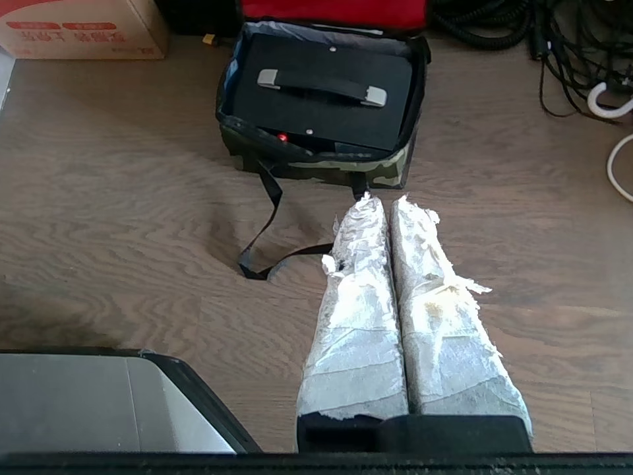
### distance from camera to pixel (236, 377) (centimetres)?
67.4 centimetres

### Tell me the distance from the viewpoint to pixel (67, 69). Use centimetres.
87.4 centimetres

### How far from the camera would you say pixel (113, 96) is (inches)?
33.3 inches

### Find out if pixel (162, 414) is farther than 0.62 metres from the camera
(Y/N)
N

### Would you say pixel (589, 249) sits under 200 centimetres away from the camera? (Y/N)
Y

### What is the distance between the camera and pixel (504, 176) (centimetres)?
72.8 centimetres

